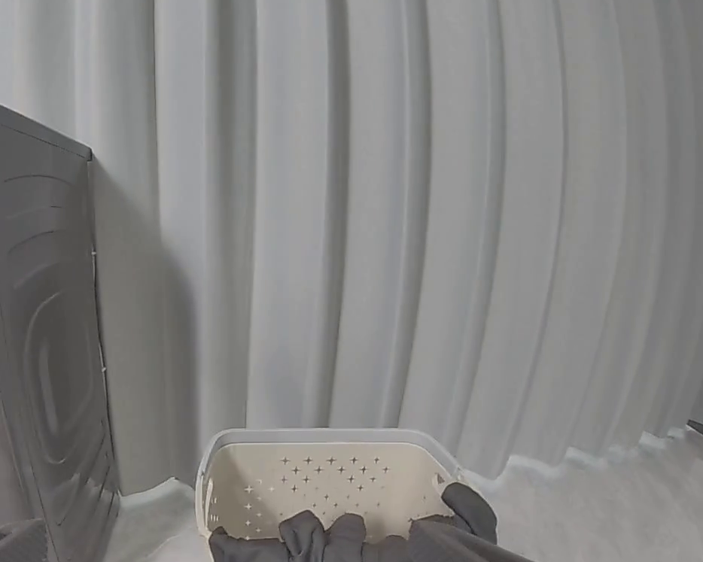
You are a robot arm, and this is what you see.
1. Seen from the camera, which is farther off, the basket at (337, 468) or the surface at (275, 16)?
surface at (275, 16)
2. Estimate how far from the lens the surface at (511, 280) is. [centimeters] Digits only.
102.3
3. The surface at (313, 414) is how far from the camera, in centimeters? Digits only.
86.2
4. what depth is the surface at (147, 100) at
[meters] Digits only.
0.700
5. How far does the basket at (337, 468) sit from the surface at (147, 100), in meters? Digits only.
0.808
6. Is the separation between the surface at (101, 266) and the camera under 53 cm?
No
